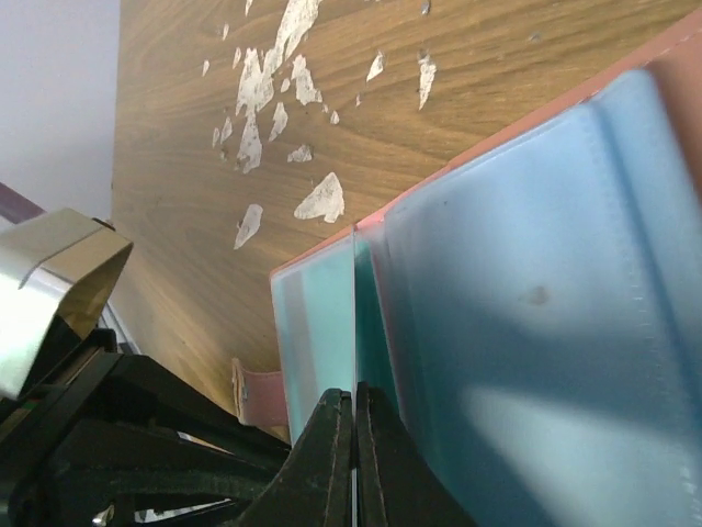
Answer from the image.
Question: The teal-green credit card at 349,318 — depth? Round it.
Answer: about 13 cm

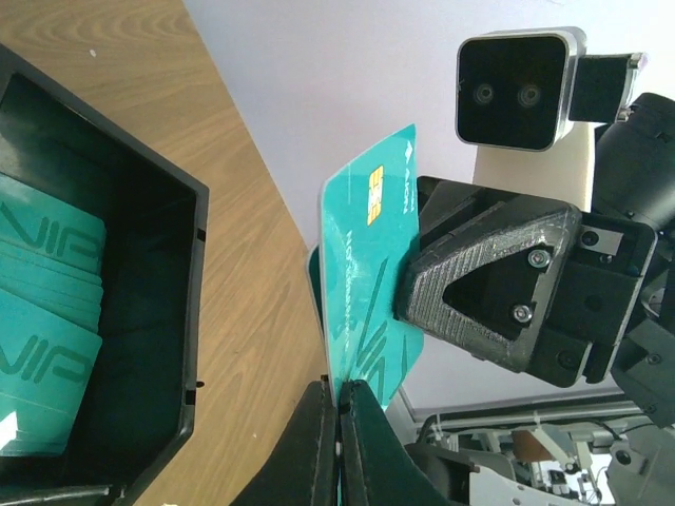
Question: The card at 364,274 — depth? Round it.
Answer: about 10 cm

